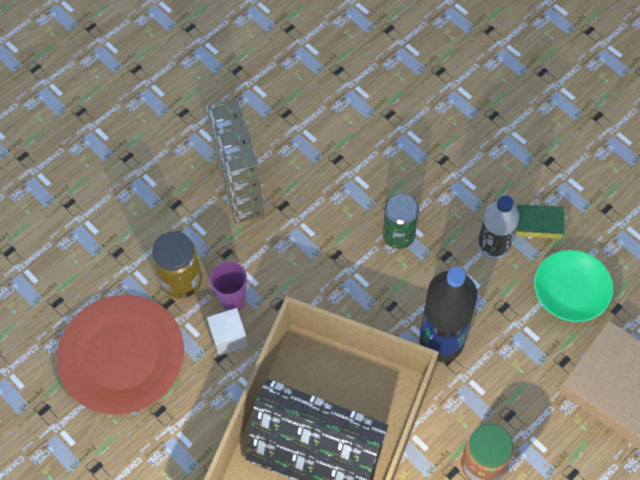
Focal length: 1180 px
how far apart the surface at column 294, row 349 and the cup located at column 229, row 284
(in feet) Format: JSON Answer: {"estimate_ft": 0.6}
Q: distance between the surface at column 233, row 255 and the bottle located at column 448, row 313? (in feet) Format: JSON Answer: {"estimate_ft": 1.7}
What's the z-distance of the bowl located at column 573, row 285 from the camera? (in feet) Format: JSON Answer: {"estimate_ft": 7.6}
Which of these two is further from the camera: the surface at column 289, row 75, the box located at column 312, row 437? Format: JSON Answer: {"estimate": "surface at column 289, row 75"}
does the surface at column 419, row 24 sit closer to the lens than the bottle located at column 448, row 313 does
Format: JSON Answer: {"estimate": false}
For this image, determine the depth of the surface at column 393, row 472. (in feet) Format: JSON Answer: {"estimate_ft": 6.8}
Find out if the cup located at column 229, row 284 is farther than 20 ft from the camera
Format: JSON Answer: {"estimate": false}
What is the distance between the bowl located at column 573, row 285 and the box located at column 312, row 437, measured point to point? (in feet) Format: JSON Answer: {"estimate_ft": 2.1}
